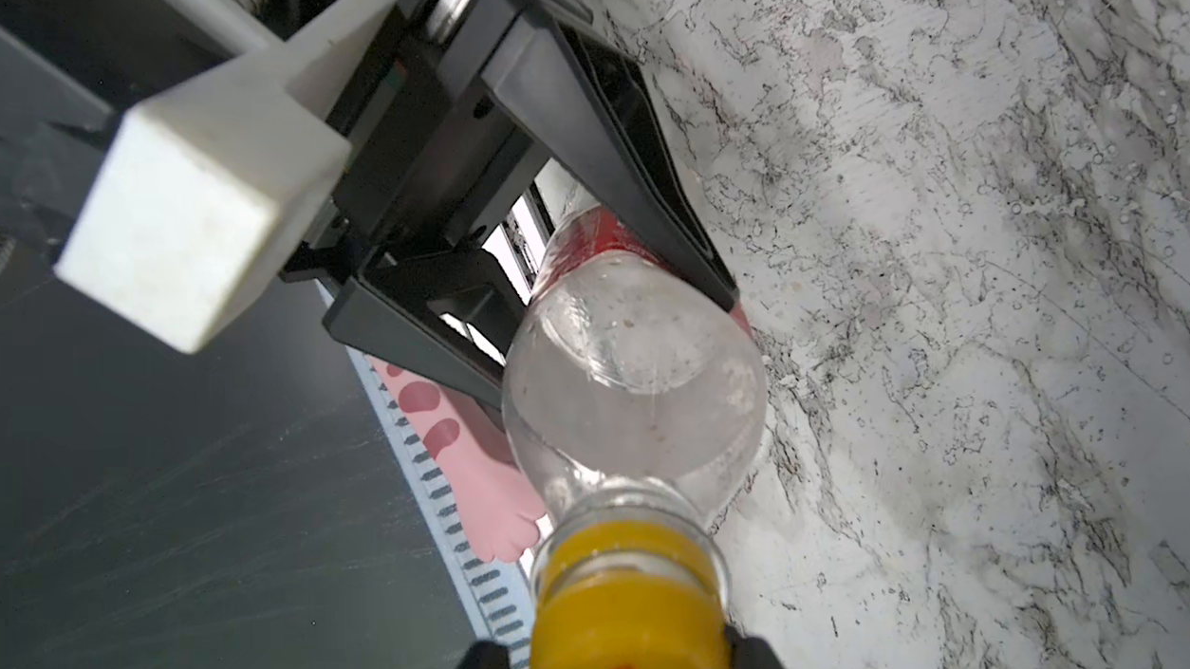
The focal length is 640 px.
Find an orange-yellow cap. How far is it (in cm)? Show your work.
Position in the image: (627, 643)
Opposite edges: (532, 638), (724, 638)
Size in pixels = 724 − 532 = 192 px
Actual size ≈ 2.5 cm
Depth = focal length × actual size / size in pixels = 640 × 2.5 / 192 = 8.3 cm
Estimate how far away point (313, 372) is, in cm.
35.7
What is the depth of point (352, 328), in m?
0.169
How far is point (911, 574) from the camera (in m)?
0.352
